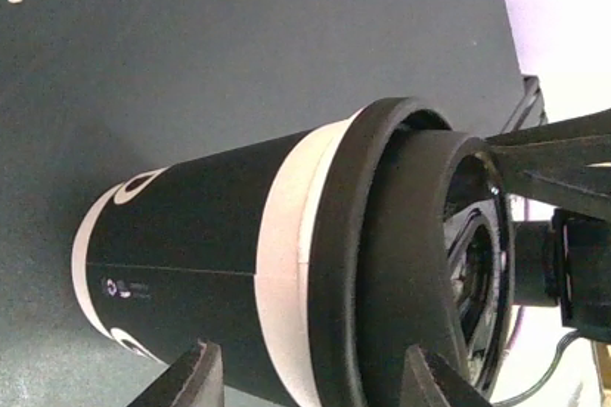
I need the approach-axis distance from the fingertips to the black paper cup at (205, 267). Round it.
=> Around 5 cm.
